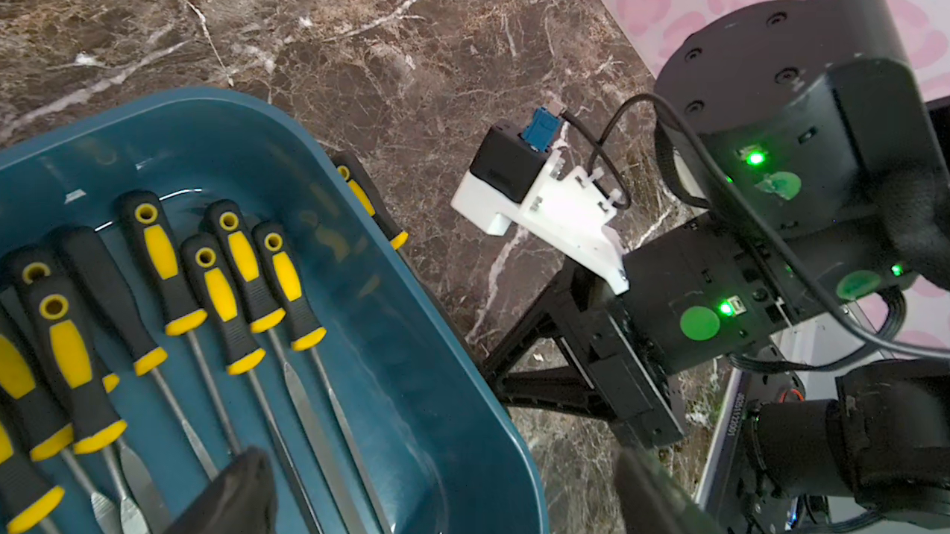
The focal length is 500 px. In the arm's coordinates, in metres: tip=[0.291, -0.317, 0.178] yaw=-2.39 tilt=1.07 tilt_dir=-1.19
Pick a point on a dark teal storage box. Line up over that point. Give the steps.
Dark teal storage box: pixel (197, 145)
Going straight down, the gripper lands at: (236, 479)
Gap right in the image ≈ -0.047 m
Gap up in the image ≈ 0.124 m
Image right, in the arm's axes = (cos(yaw), sin(yaw)) = (cos(-2.39), sin(-2.39)) = (-0.731, -0.683)
Image up, in the arm's axes = (-sin(yaw), cos(yaw)) = (0.683, -0.731)
Move = gap right × image right + gap up × image up = -0.047 × (-0.731, -0.683) + 0.124 × (0.683, -0.731) = (0.119, -0.059) m
New position = tip + move = (0.291, -0.317) + (0.119, -0.059) = (0.410, -0.376) m
Distance to move = √(0.119² + (-0.059)²) = 0.133 m
Lined up before moving (within 0.02 m)? 0.133 ≥ 0.02, so no
